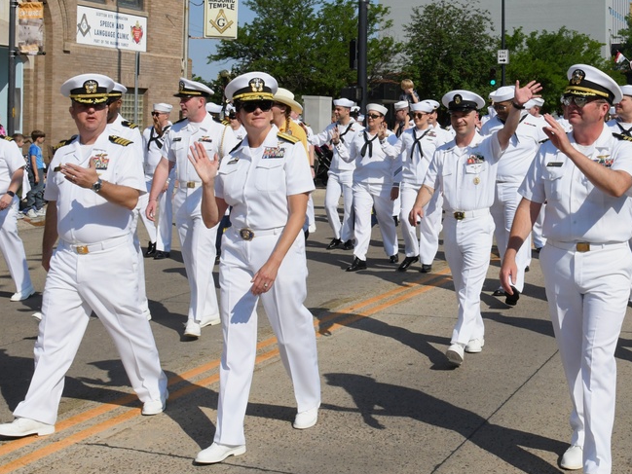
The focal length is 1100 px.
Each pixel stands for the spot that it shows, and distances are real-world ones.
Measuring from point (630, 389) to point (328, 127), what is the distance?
981 centimetres

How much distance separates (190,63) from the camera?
42641 millimetres

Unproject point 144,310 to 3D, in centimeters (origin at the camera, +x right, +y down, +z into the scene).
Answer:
(-108, 46, 684)

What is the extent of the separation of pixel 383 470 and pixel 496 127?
634cm

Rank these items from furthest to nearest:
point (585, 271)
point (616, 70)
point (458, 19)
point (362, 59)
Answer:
point (616, 70) → point (458, 19) → point (362, 59) → point (585, 271)

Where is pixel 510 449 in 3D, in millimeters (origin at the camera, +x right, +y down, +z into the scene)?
(1095, 1195, 6215)

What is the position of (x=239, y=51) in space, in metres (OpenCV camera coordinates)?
(-4.02, -9.72, 57.25)

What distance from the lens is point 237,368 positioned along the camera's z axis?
595 centimetres

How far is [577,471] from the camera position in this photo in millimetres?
5813

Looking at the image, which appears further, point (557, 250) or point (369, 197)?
point (369, 197)

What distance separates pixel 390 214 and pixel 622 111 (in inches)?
159

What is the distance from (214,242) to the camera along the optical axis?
9.75 metres

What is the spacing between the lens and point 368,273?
13.9 meters

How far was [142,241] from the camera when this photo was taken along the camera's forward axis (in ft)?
57.2

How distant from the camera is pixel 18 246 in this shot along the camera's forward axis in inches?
453

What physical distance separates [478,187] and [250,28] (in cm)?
4856

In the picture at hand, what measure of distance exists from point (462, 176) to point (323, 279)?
457 centimetres

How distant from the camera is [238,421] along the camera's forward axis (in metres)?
5.90

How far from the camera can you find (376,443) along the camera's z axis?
6.29m

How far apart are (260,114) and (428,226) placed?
7.66 meters

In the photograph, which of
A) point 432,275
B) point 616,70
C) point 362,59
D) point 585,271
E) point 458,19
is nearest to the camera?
point 585,271

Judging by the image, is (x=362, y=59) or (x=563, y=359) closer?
(x=563, y=359)

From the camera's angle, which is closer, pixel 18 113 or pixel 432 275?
pixel 432 275
